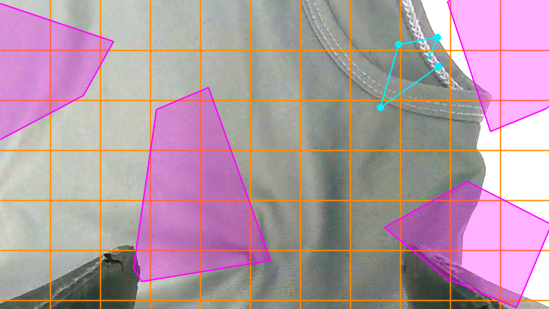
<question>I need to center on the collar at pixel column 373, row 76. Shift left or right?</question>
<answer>right</answer>
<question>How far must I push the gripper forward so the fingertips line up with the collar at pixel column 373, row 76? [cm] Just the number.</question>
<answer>10.6</answer>
